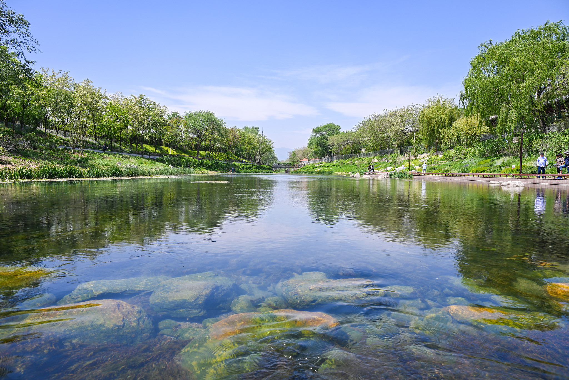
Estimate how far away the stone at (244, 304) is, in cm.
240.0
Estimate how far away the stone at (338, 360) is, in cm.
165.0
